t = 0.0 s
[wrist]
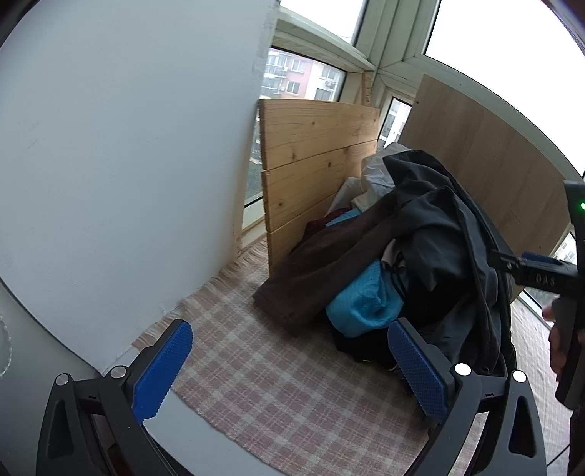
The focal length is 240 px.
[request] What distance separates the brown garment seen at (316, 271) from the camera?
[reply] Somewhere near 12.2 inches.
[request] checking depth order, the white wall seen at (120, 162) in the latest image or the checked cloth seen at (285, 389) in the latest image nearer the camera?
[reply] Pretty sure it's the white wall.
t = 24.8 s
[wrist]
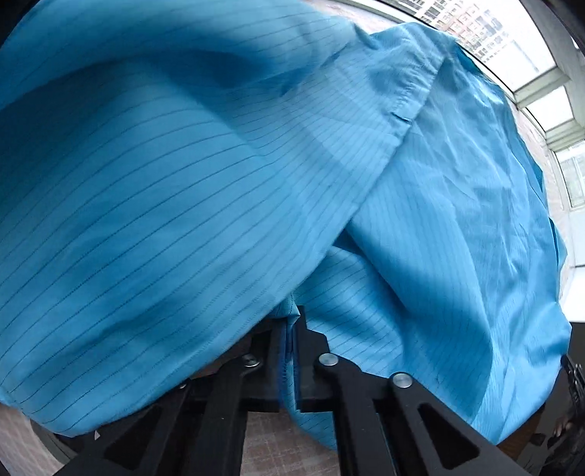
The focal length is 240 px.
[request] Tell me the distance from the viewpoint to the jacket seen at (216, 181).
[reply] 2.6 inches or so.
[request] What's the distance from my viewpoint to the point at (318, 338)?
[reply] It's roughly 3.4 inches from the lens.
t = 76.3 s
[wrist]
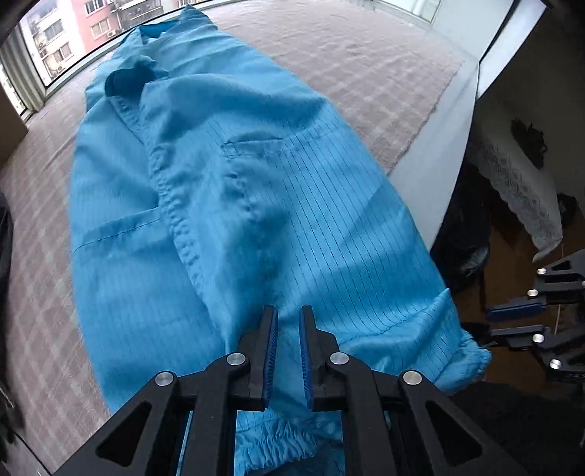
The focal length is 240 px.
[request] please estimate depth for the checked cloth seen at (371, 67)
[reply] Around 11.1 inches.
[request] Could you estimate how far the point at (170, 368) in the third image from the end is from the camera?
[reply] It's roughly 2.9 inches from the lens.
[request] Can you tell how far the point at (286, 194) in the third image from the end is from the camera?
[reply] About 12.6 inches.
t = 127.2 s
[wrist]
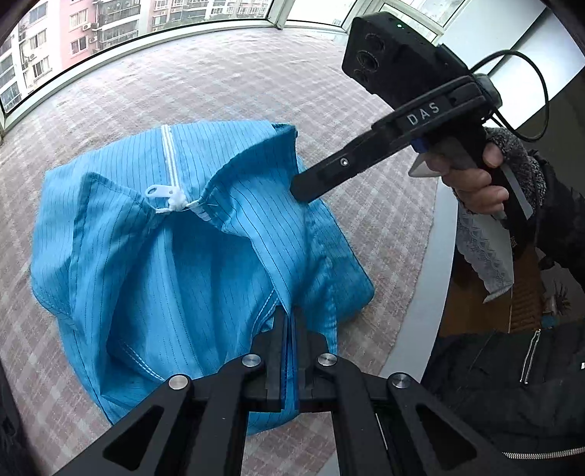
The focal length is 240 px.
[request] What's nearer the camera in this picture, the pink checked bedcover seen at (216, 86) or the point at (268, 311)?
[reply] The point at (268, 311) is nearer the lens.
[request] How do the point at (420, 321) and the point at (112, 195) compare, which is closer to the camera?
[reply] Should be the point at (112, 195).
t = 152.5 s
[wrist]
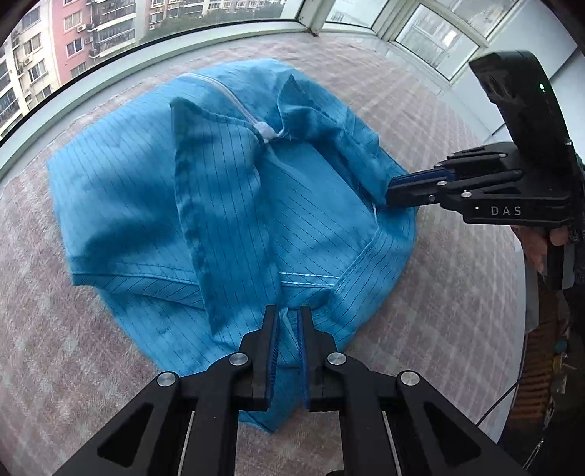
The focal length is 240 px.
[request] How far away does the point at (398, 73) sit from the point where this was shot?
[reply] Depth: 18.6 inches.
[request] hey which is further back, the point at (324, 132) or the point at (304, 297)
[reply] I think the point at (324, 132).
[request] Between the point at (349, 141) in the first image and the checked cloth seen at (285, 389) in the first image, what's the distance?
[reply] Close to 17.2 inches.
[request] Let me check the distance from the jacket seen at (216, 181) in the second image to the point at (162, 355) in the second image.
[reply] ~2.1 inches
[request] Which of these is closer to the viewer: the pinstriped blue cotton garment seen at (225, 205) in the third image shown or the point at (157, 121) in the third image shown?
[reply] I'd say the pinstriped blue cotton garment seen at (225, 205) in the third image shown.
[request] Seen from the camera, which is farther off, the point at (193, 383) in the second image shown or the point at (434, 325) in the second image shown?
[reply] The farther one is the point at (434, 325) in the second image shown.
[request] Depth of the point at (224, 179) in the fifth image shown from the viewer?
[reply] Roughly 5.0 inches.
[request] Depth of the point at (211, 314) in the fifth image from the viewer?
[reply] Somewhere near 4.5 inches.
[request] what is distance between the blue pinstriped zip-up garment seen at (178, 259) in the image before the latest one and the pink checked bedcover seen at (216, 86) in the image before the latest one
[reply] My estimate is 11.4 inches.
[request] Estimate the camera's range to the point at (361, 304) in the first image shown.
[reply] Estimated at 10.3 inches.
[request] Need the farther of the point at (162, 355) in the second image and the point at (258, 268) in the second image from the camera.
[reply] the point at (258, 268) in the second image
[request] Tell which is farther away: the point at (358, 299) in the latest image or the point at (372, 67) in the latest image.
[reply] I'd go with the point at (372, 67) in the latest image.
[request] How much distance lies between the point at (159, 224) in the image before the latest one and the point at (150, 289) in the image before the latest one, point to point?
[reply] Close to 1.5 inches.
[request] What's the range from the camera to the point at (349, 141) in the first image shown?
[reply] It's roughly 17.0 inches from the lens.
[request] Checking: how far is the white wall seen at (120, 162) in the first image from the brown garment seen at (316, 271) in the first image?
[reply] approx 10.1 inches
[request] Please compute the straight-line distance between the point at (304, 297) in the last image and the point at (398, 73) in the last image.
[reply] About 25.5 inches, straight-line.
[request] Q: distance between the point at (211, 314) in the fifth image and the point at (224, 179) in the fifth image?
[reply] Looks like 2.9 inches.
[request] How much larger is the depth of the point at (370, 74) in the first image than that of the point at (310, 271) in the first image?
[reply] The point at (370, 74) in the first image is farther by 5.6 inches.
